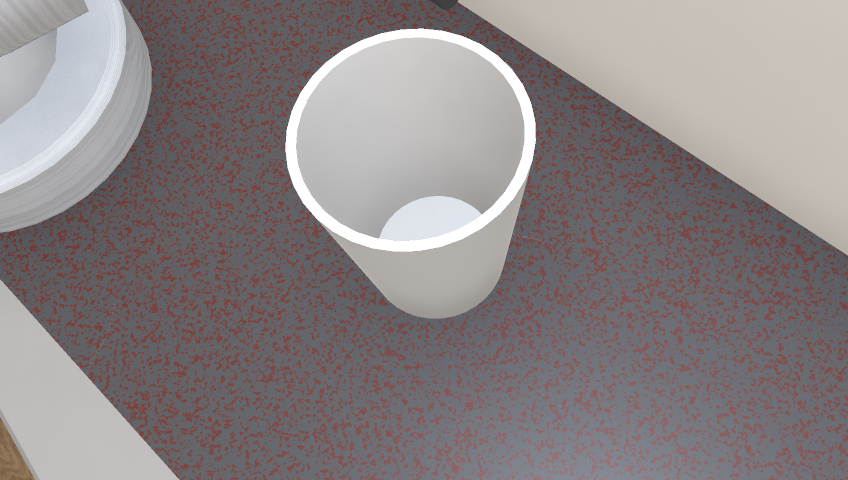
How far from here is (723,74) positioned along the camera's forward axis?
11.57 inches

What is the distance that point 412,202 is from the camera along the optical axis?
355 millimetres

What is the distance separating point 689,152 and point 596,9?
6.5 cm

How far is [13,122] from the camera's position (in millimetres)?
348

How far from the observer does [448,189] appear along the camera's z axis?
0.350 metres

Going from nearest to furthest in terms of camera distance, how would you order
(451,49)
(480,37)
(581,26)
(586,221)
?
(451,49), (581,26), (586,221), (480,37)

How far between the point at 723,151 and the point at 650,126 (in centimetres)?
3.1

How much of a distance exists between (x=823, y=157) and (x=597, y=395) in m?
0.104

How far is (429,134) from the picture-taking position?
1.056 ft

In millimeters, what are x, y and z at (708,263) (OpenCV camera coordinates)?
(99, 8, 340)

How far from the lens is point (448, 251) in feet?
0.859

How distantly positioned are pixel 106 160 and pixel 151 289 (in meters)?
0.052

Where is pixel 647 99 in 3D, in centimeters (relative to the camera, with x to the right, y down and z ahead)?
(7.7, -4.8, 33.6)

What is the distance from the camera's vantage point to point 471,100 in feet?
0.977

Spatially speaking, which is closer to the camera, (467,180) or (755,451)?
(755,451)

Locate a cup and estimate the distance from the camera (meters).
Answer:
[416, 164], 0.337 meters

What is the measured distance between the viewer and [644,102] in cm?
33.9
